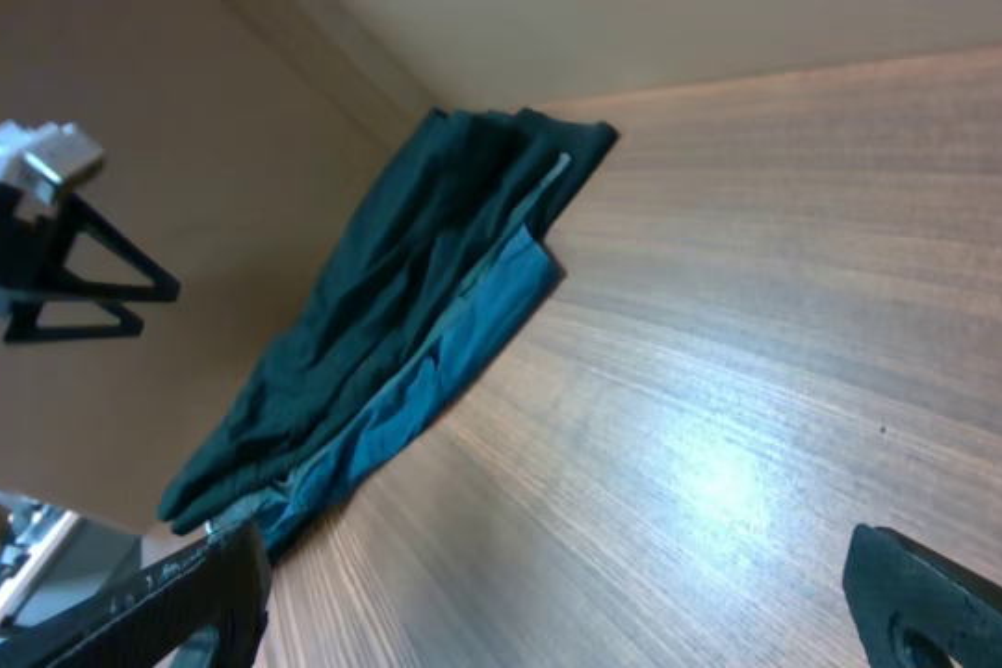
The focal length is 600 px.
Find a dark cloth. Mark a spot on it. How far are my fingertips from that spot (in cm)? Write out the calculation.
Where the fingertips would meet: at (569, 553), depth: about 9.5 cm
Dark cloth: at (431, 225), depth: about 58.8 cm
Forward = object depth - fingertip depth = 58.8 - 9.5 = 49.3 cm
Right of the fingertips: about -13.6 cm
Down from the fingertips: about -13.9 cm
Straight-line distance = sqrt(forward^2 + right^2 + down^2) = sqrt(49.3^2 + (-13.6)^2 + (-13.9)^2) = 53.0 cm
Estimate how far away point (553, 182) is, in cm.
58.4
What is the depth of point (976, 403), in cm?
25.9
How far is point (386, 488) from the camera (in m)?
0.517
